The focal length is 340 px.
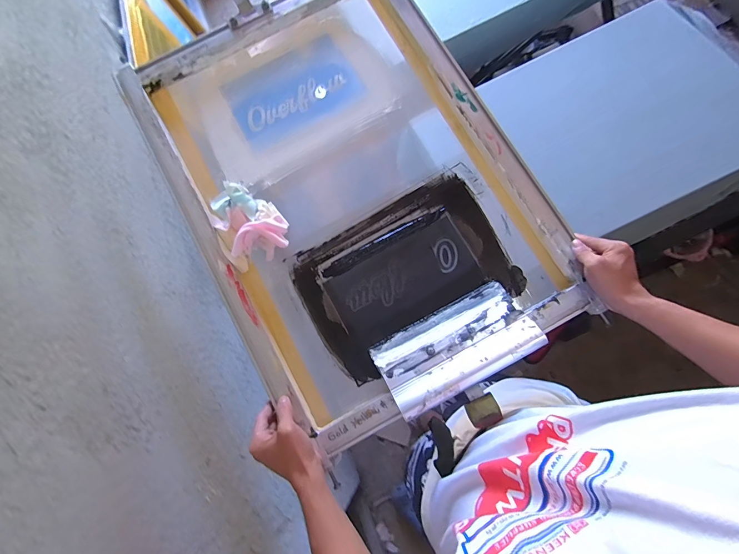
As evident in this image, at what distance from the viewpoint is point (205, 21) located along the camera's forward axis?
2.03 meters

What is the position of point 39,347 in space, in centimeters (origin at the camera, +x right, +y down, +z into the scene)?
(-40.0, 8.5, 41.4)

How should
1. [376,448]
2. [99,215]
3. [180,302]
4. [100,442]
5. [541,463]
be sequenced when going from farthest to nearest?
[376,448] > [180,302] > [99,215] > [100,442] > [541,463]

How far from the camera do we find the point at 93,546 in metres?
0.37

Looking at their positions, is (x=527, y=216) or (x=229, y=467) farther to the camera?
(x=229, y=467)

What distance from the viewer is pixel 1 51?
58.6cm

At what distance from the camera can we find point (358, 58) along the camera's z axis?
0.63 metres

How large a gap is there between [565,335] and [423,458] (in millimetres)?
784

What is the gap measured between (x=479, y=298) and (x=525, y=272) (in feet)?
0.30

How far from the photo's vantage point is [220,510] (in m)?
0.56

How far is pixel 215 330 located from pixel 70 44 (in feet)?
2.46

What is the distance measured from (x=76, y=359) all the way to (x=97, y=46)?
0.94 m

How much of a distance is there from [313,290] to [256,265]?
10.4 cm

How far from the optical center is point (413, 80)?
61.4cm

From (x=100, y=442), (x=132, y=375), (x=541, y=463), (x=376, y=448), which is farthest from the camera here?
(x=376, y=448)

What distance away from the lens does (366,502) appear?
1307 mm

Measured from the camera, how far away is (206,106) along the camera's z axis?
2.034 feet

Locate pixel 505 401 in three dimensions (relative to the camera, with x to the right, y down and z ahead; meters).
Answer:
(0.234, 0.213, 0.587)

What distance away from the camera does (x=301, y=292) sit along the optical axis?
0.56 m

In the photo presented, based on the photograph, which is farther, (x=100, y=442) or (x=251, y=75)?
(x=251, y=75)

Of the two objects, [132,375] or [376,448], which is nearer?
[132,375]

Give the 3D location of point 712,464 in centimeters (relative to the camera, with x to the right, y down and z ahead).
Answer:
(21.0, 11.5, 20.9)

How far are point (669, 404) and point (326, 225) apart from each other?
487 millimetres
